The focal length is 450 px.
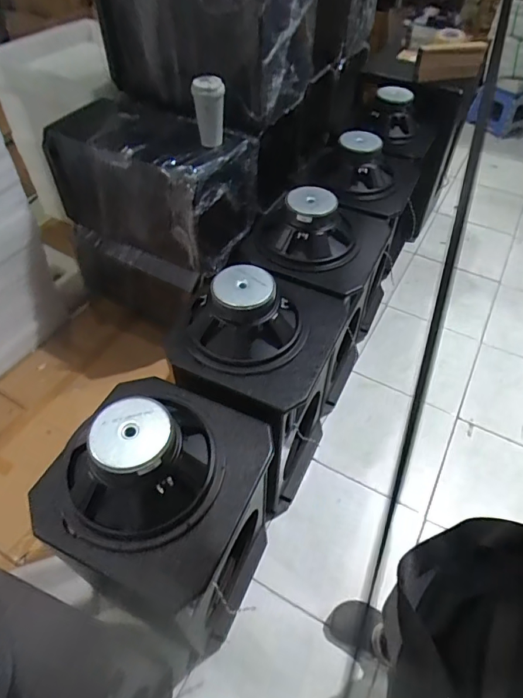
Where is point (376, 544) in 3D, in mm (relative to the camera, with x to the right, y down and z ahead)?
(331, 559, 1320)

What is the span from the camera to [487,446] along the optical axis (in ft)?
4.971

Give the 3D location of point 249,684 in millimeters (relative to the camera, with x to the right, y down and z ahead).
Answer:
(-30, 807, 1122)

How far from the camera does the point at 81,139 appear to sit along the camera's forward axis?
1.279m

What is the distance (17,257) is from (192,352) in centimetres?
89.2

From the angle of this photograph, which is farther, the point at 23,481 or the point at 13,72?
the point at 13,72

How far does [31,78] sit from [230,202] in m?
0.921

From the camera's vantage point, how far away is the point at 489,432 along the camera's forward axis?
155.0 centimetres

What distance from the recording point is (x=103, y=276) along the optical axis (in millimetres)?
1722

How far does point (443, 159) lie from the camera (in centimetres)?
226.9

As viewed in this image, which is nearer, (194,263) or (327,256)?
(327,256)

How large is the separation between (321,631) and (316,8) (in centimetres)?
177.6

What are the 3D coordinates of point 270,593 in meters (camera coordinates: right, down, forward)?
(0.025, 0.647, 1.226)

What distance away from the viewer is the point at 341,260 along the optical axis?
118.3cm

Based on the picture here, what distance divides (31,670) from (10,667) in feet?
0.110

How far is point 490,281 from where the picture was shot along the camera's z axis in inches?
79.31

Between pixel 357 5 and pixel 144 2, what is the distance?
86.2cm

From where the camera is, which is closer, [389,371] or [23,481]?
[23,481]

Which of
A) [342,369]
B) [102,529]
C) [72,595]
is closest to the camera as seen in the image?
[102,529]

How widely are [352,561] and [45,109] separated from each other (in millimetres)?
1870

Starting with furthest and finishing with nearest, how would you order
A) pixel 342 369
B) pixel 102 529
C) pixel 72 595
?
pixel 342 369
pixel 72 595
pixel 102 529

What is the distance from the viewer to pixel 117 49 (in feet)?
4.513

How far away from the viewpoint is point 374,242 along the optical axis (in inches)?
49.05
